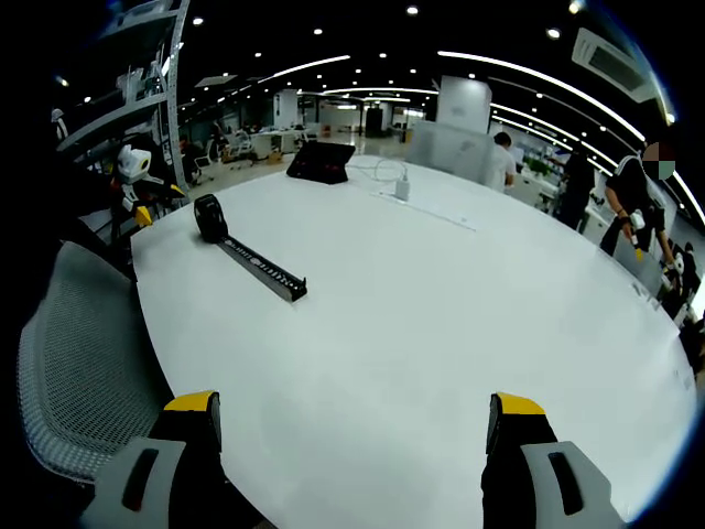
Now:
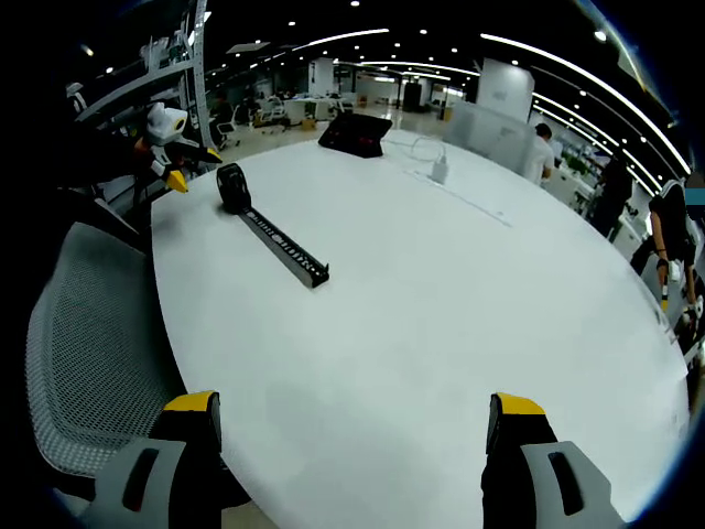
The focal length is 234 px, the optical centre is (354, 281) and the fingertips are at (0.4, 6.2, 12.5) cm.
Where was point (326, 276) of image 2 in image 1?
[304, 290]
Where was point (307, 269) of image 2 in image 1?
[286, 285]
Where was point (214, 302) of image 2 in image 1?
[199, 322]
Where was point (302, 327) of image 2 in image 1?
[286, 339]
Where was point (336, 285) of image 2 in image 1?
[316, 301]
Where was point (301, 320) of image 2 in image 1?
[284, 333]
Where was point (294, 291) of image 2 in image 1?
[275, 307]
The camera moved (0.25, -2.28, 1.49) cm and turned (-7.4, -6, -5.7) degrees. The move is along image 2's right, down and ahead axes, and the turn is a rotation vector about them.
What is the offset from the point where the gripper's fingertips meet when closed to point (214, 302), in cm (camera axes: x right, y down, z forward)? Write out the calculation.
Same point in image 1: (199, 322)
Lens distortion: too large to triangulate
Depth by eye ≈ 24.1 cm
Right of the camera ≈ -16.7 cm
Down from the camera ≈ 2.5 cm
From the fingertips = (right, down, depth) − fingertips = (-16.7, 2.5, 24.1) − (0.4, 6.2, 12.5) = (-17.1, -3.7, 11.6) cm
Between the fingers? no
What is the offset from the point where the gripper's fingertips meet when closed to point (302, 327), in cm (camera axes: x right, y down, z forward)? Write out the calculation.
Same point in image 1: (286, 339)
Lens distortion: small
Without the rotation = (286, 339) rotated by (7.4, 6, 5.7) degrees = (309, 301)
Parallax in y = 301 − 327 = -26 px
Pixels from centre = 301 − 281 = 20 px
Depth = (focal length × move down − pixels from centre × move ahead) ÷ parallax = (234 × (-2.28) − 20 × 1.49) ÷ (-26) = (-533.52 − 29.8) ÷ (-26) = -563.32 ÷ (-26) = 21.7 cm
Right of the camera ≈ -5.0 cm
Down from the camera ≈ 4.5 cm
From the fingertips = (right, down, depth) − fingertips = (-5.0, 4.5, 21.7) − (0.4, 6.2, 12.5) = (-5.4, -1.7, 9.2) cm
Between the fingers? no
